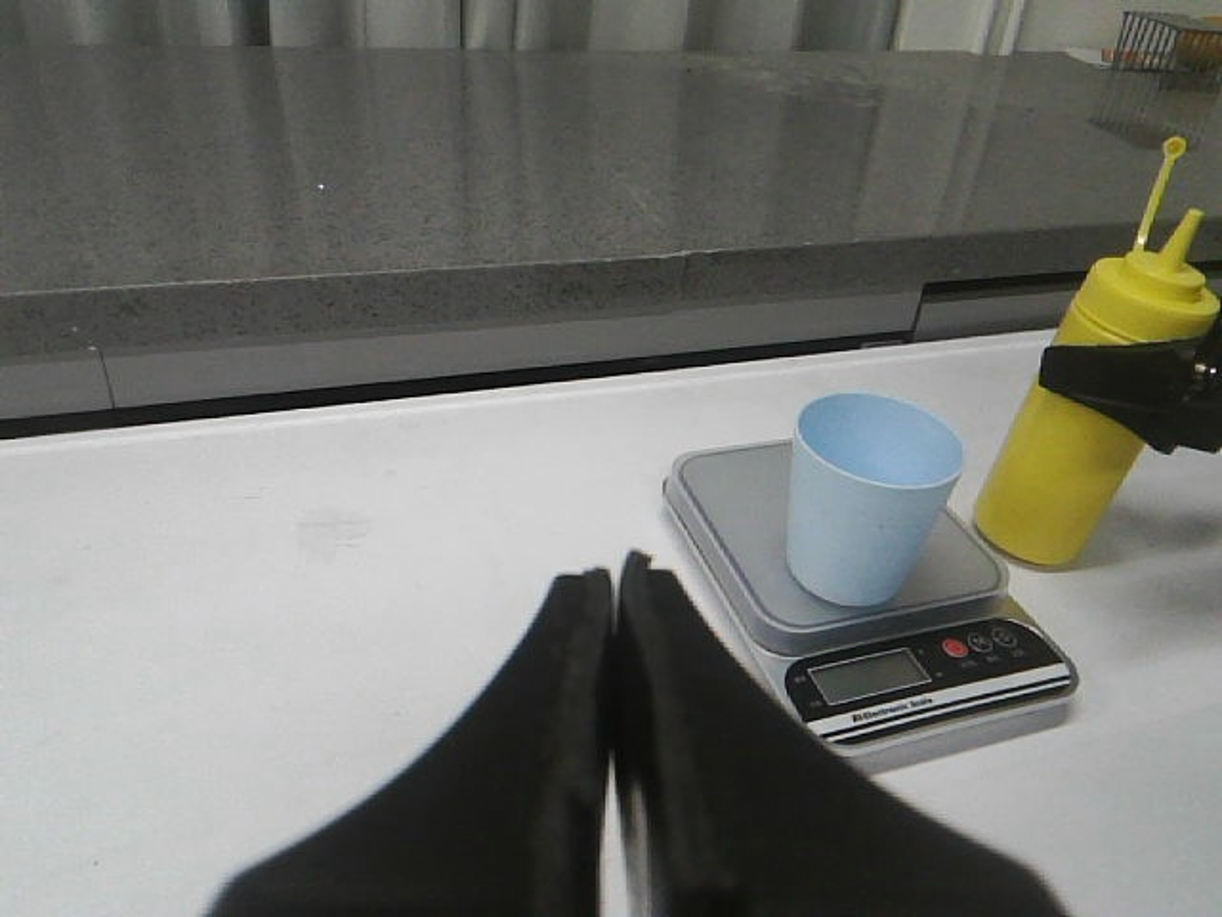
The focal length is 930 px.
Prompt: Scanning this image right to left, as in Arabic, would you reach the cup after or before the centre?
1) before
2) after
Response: 1) before

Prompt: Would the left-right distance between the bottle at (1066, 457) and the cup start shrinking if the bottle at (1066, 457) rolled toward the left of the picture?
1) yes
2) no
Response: 1) yes

